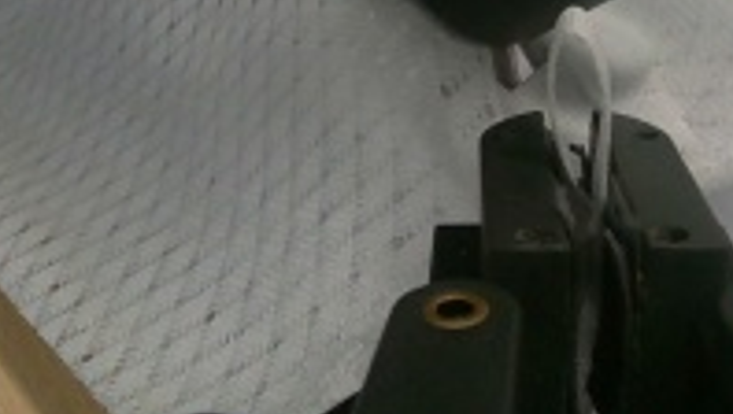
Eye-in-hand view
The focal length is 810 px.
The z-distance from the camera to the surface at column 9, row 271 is 18.2 cm.
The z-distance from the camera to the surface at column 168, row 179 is 17.9 cm.
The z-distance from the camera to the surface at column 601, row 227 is 8.3 cm.
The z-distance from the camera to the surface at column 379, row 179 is 15.8 cm.
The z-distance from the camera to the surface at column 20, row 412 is 18.5 cm.
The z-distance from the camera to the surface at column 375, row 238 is 15.3 cm.
